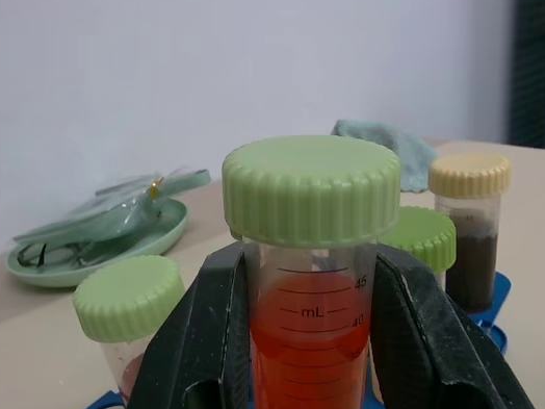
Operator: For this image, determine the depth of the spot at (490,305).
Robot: 203 mm.
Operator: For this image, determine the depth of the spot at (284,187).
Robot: 66 mm.
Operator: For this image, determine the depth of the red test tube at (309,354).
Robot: 81 mm.
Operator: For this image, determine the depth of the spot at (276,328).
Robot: 81 mm.
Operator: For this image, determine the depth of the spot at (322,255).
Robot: 72 mm.
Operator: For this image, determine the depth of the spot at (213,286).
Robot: 75 mm.
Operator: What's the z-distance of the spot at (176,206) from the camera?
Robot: 466 mm.
